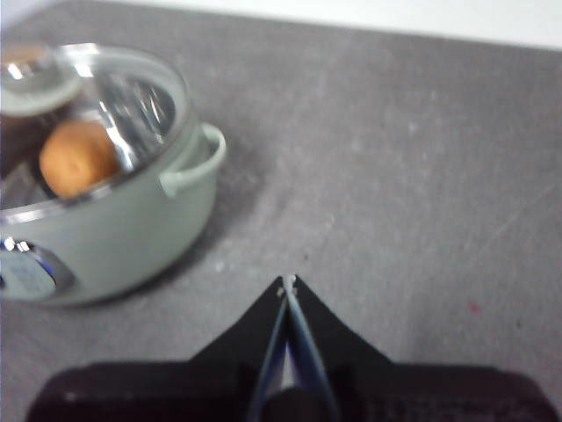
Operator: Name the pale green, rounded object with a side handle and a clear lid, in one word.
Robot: Pot
Operator: dist the spot at 237,112 to the spot @ 80,158? (Unit: millimetres) Tell me briefly.
Robot: About 253 mm, straight-line.
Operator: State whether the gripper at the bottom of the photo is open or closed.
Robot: It looks closed.
Operator: 640 mm: is the spot @ 80,158 farther than that from the camera? Answer yes or no.
Robot: no
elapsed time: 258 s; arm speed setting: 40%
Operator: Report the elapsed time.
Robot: 258 s
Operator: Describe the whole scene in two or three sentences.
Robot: A pale green pot with a clear lid sits at the left on a dark grey, speckled surface, with a rounded orange-brown item visible through the lid. The dark fingers of a gripper reach in from the bottom edge. The rest of the surface is mostly empty, with a pale strip along the top of the view.
